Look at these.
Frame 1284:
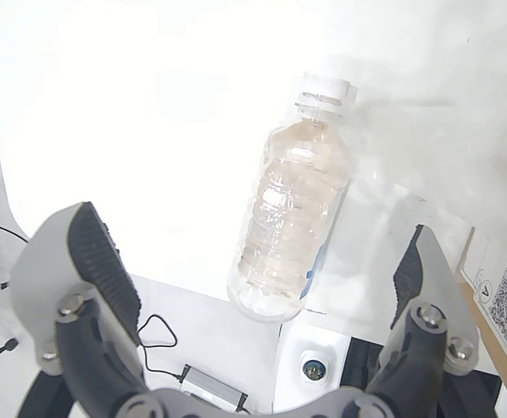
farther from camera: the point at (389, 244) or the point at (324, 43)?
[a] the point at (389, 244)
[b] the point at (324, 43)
a
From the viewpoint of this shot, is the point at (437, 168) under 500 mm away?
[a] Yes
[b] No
a
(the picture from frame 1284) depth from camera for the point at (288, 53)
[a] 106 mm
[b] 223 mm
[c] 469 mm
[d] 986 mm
b
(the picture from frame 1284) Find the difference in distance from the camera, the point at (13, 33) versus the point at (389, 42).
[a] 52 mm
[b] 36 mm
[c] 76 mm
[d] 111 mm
c
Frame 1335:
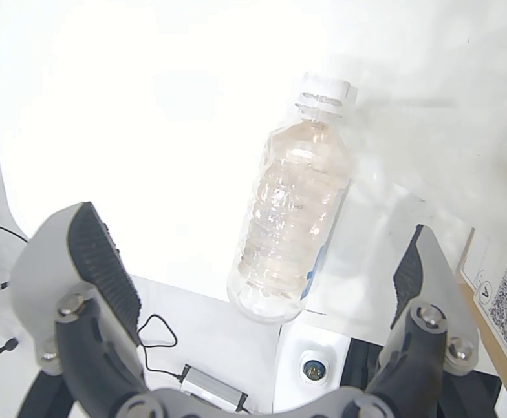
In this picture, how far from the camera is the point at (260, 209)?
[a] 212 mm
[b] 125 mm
a
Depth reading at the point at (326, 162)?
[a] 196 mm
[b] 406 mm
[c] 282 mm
a
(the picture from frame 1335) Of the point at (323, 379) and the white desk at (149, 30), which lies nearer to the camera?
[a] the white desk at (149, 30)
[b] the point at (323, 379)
a
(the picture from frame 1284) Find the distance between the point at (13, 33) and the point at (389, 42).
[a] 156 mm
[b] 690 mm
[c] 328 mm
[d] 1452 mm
c
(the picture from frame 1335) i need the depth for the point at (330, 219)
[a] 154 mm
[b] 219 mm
b
